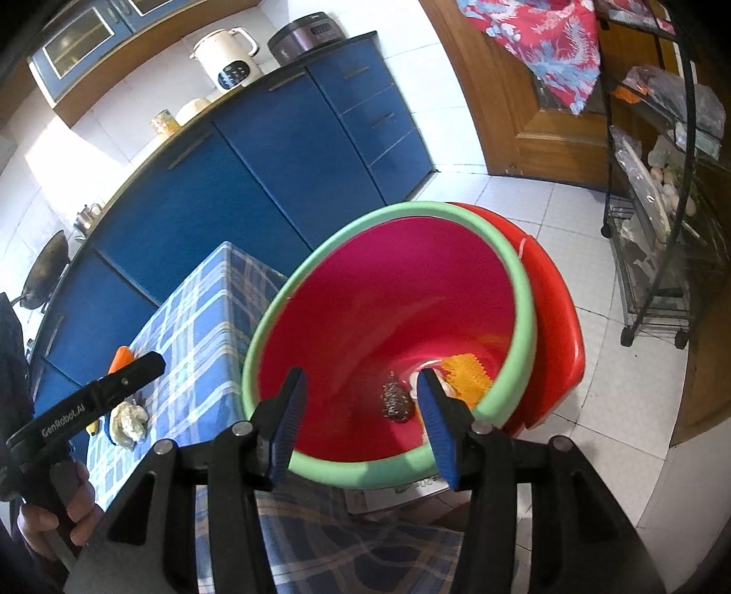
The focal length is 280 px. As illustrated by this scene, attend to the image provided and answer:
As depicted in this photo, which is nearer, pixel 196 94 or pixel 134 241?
pixel 134 241

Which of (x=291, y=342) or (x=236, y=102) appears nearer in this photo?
(x=291, y=342)

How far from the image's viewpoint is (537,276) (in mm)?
214

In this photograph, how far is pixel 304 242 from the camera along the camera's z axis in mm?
928

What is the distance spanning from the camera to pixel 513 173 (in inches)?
38.82

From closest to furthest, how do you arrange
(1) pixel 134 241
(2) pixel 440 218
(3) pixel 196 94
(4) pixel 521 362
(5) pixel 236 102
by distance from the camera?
(4) pixel 521 362, (2) pixel 440 218, (1) pixel 134 241, (5) pixel 236 102, (3) pixel 196 94

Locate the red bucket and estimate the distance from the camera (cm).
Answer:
[365, 311], 35.2 cm

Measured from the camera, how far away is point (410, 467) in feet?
0.41

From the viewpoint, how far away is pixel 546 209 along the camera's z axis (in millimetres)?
838

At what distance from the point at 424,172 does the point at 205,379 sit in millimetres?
1297

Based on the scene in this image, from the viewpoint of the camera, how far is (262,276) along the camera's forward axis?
1.567 ft

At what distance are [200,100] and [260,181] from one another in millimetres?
481

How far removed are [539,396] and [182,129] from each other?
0.91 metres

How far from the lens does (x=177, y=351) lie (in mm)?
291

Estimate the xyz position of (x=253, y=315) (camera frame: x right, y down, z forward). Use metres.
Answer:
(-0.144, 0.016, 0.345)

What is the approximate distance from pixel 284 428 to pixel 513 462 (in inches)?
2.75

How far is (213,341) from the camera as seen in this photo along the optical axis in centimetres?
26.1

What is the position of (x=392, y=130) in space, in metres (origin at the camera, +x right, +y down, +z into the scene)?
(0.122, -0.725, 1.022)
